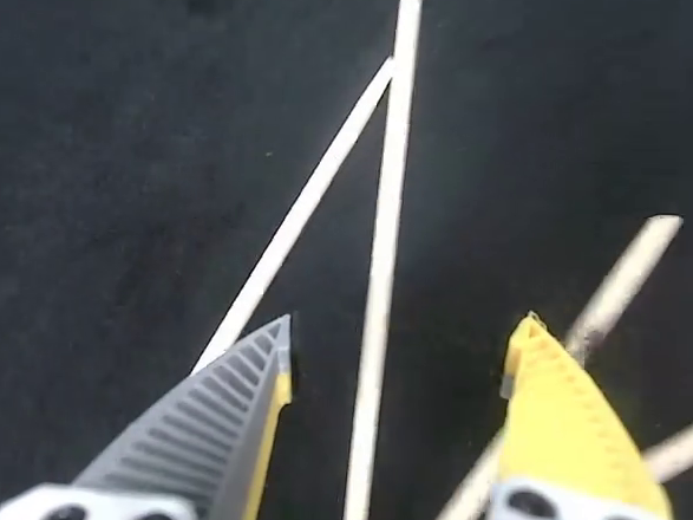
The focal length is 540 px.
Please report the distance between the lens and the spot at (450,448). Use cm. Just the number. 18.6
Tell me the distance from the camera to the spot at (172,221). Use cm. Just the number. 16.2
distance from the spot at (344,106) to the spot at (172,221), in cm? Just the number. 6.3
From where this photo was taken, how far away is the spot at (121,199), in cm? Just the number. 15.9
